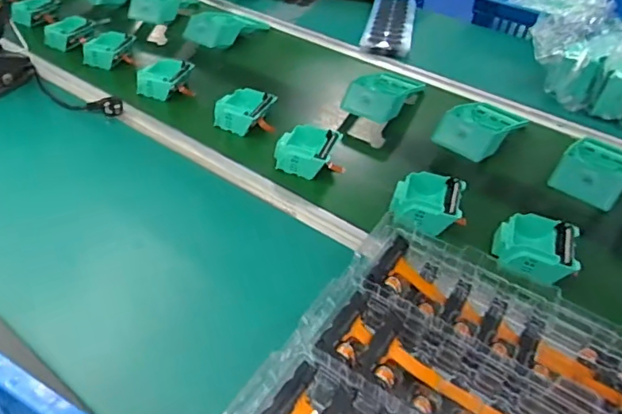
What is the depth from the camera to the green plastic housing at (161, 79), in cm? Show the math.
Edges: (136, 74), (190, 74)
Real size across the line of sight: about 9.2 cm
Size in the image = 190 - 136 = 54 px
Focal length: about 510 px
Depth = focal length * real size / size in the image = 510 * 9.2 / 54 = 86.9 cm
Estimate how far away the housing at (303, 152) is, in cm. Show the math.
Edges: (275, 168), (341, 168)
Real size across the line of sight: about 9.4 cm
Size in the image = 341 - 275 = 66 px
Depth = focal length * real size / size in the image = 510 * 9.4 / 66 = 72.6 cm
